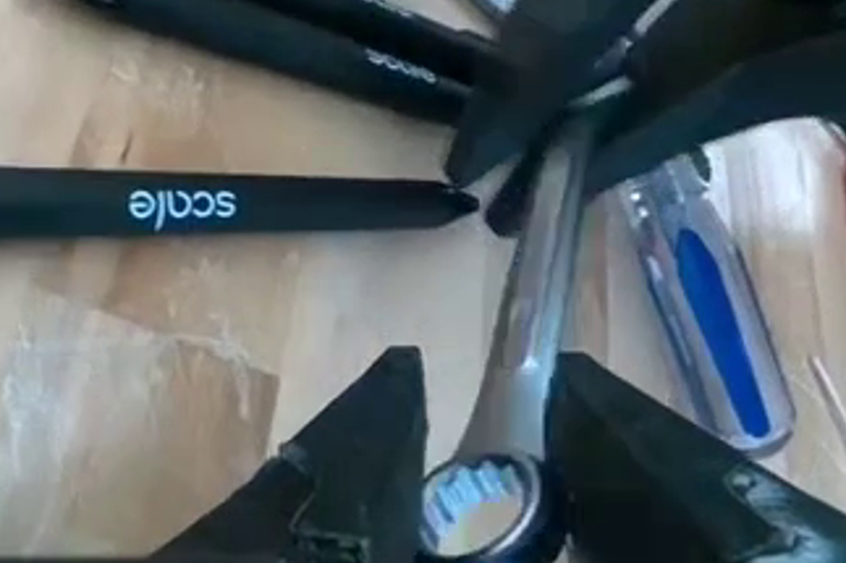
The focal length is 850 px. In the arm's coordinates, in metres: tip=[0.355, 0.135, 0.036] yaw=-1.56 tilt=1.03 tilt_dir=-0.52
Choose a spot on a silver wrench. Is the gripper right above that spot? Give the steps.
Silver wrench: at (533, 331)
Where the gripper would land: (489, 387)
Offset right in the image ~ 0.012 m
Offset up in the image ~ 0.012 m
Image right, in the arm's axes = (cos(yaw), sin(yaw)) = (cos(-1.56), sin(-1.56)) = (0.011, -1.000)
Image up, in the arm's axes = (-sin(yaw), cos(yaw)) = (1.000, 0.011)
Move = offset right * image right + offset up * image up = 0.012 * (0.011, -1.000) + 0.012 * (1.000, 0.011) = (0.012, -0.012) m
Target = tip + move = (0.355, 0.135) + (0.012, -0.012) = (0.367, 0.123) m
Distance to move = sqrt(0.012**2 + (-0.012)**2) = 0.017 m
Lined up (within 0.02 m)? 0.017 < 0.02, so yes
